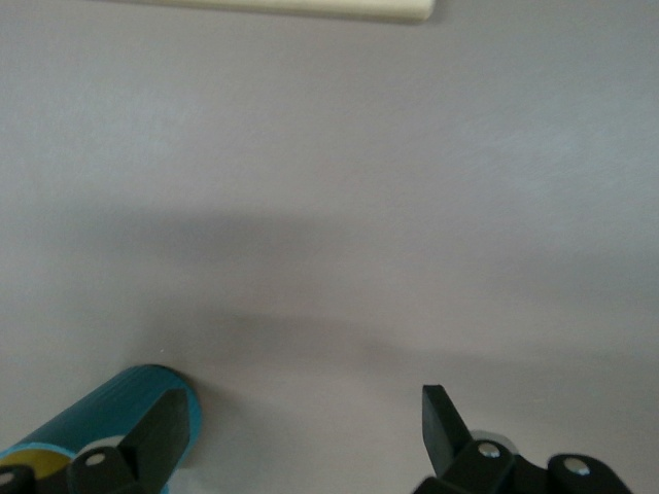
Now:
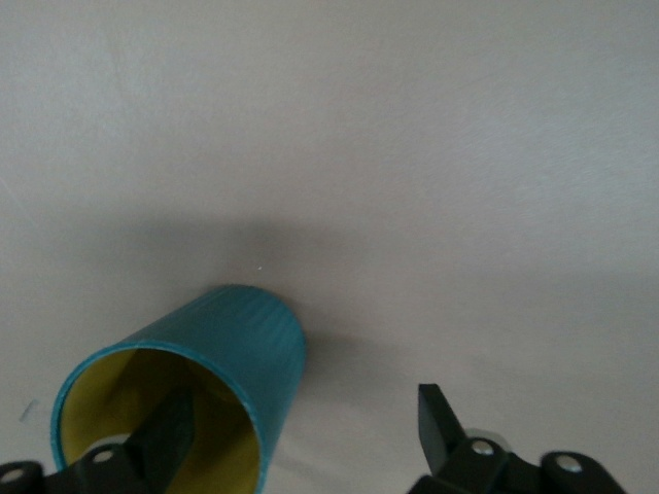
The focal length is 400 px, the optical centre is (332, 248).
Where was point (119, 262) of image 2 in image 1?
[49, 350]
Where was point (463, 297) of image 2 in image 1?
[310, 373]
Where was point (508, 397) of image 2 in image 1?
[352, 449]
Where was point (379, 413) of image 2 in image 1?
[255, 462]
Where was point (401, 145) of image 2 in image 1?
[252, 257]
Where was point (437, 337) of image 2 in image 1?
[293, 403]
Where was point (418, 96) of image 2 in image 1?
[262, 219]
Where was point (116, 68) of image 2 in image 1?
[35, 201]
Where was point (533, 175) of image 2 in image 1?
[355, 278]
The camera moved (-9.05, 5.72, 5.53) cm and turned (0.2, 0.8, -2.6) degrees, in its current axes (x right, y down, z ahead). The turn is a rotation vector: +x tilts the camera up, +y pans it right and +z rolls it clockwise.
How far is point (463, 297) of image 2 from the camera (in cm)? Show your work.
In image 1: (310, 373)
Lens distortion: small
With the camera's turn undone = (310, 373) rotated by (-0.2, -0.8, 2.6) degrees = (299, 373)
Disparity in x = 299 - 463 = -164 px
Pixels from centre = 299 - 332 = -33 px
Depth = (focal length × move right - pixels from centre × move ahead) / disparity = (400 × (-9.05) - (-33) × 5.53) / (-164) = (-3620 - (-182.49)) / (-164) = -3437.51 / (-164) = 21.0 cm
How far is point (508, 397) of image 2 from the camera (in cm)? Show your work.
In image 1: (352, 449)
Lens distortion: small
With the camera's turn undone = (352, 449) rotated by (-0.2, -0.8, 2.6) degrees = (337, 451)
Disparity in x = 337 - 508 = -171 px
Pixels from centre = 337 - 332 = 5 px
Depth = (focal length × move right - pixels from centre × move ahead) / disparity = (400 × (-9.05) - 5 × 5.53) / (-171) = (-3620 - 27.65) / (-171) = -3647.65 / (-171) = 21.3 cm
